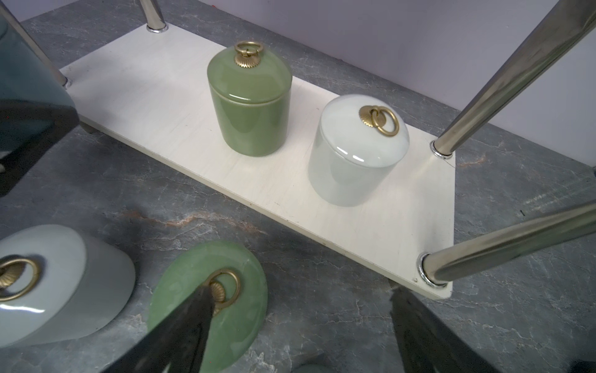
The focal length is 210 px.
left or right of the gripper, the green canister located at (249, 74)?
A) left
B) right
A)
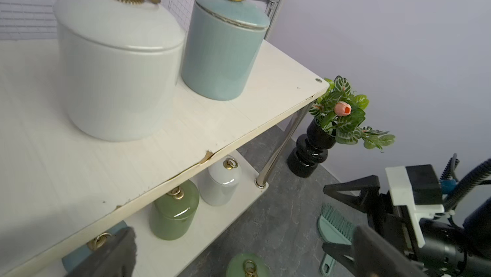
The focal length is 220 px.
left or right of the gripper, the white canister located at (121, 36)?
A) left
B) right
A)
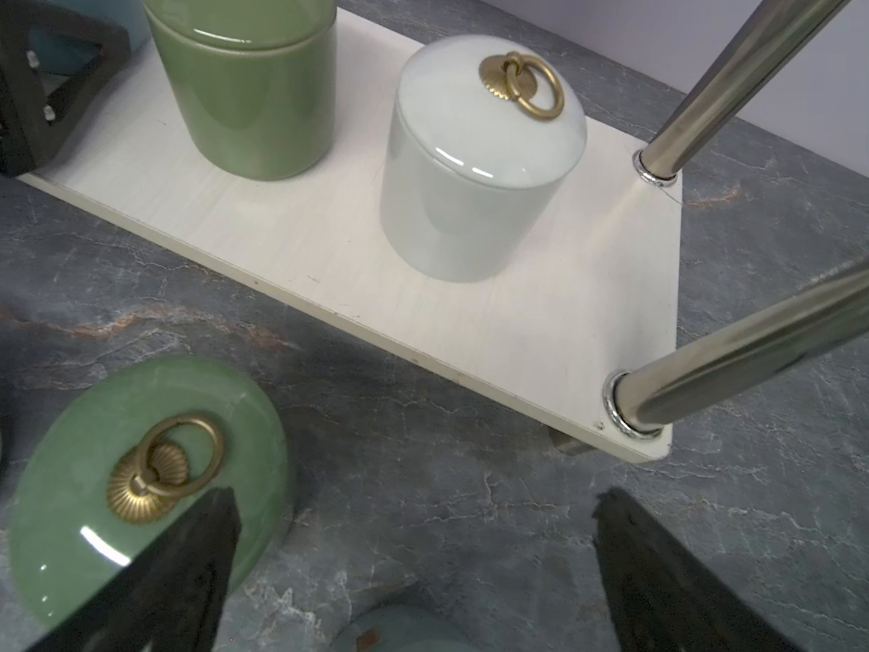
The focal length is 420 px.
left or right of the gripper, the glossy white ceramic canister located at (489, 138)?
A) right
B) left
A)
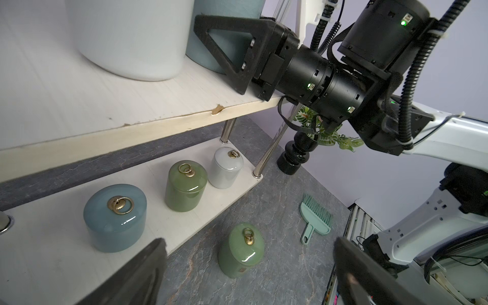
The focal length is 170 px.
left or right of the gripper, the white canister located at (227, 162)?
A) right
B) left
B)
